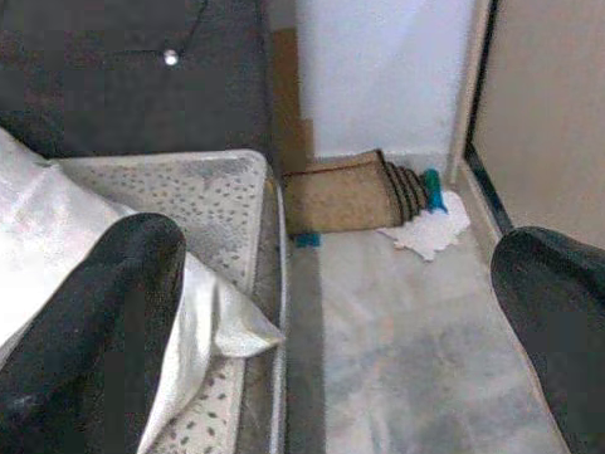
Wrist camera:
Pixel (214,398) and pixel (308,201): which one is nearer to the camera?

pixel (214,398)

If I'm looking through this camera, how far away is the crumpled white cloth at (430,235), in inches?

47.5 in

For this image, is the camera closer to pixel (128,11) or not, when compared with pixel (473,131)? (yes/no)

yes

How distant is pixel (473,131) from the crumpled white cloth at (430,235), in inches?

10.9 in

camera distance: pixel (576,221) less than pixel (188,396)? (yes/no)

no

